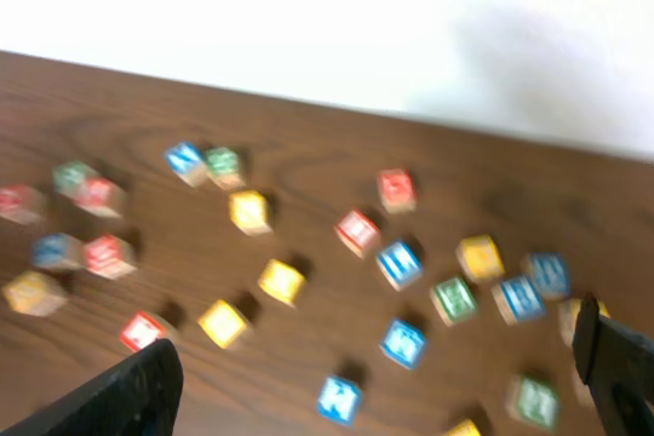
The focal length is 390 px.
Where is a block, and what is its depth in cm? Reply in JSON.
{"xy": [339, 399], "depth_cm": 33.9}
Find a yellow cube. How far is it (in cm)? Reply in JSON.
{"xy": [280, 282], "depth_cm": 37.6}
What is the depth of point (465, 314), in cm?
36.5
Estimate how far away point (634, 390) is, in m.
0.07
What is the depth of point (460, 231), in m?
0.42
